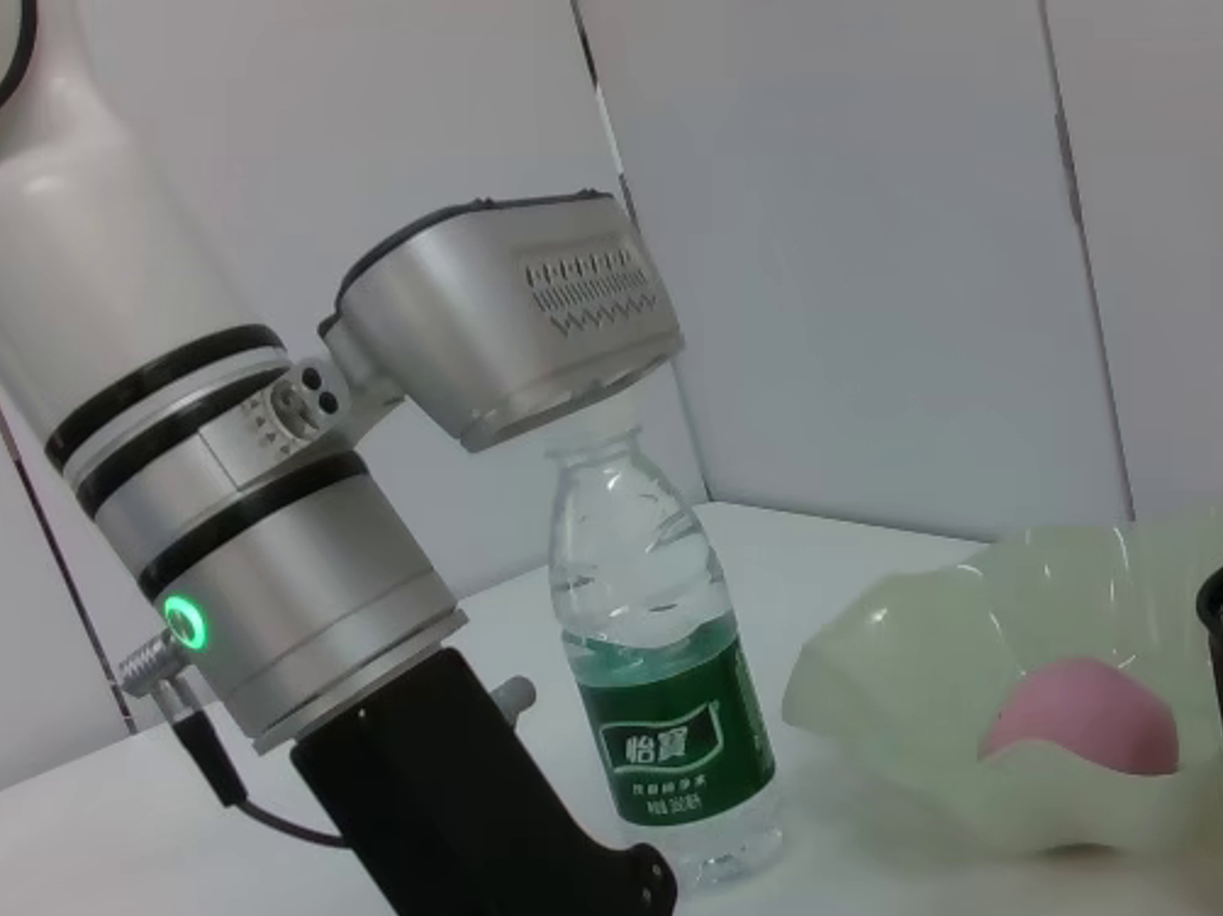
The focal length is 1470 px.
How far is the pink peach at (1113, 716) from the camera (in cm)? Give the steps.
Physical size ≈ 5.4 cm
Endpoints: (1005, 703), (1174, 724)
Apparent size = √((1174 − 1005)² + (724 − 703)²) = 170 px
Distance = focal length × physical size ÷ apparent size = 1470 × 5.4 ÷ 170 = 46.7 cm
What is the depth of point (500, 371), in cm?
29.6
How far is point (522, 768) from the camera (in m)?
0.323
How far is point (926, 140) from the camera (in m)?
0.707
